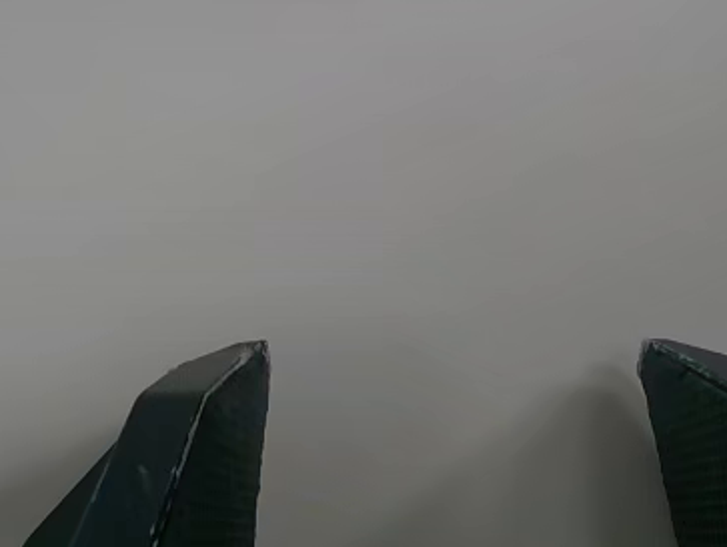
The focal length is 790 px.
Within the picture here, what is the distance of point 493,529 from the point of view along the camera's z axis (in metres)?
0.093

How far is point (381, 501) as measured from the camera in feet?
0.313

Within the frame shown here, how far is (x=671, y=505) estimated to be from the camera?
0.089 metres

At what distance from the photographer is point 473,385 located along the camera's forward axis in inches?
4.15

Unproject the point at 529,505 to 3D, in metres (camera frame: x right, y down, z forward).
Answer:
(0.020, 0.028, 0.094)

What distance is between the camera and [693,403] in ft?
0.291

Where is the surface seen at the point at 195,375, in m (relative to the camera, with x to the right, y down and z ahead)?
(-0.018, 0.011, 0.087)

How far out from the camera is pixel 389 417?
10.3 centimetres

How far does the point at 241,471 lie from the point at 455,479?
2.6 cm

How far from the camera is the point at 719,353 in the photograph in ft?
0.308

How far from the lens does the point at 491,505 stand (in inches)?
3.72

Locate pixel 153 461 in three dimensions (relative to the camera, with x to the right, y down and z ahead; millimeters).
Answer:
(-18, 16, 68)

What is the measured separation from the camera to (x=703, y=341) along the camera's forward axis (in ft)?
0.337
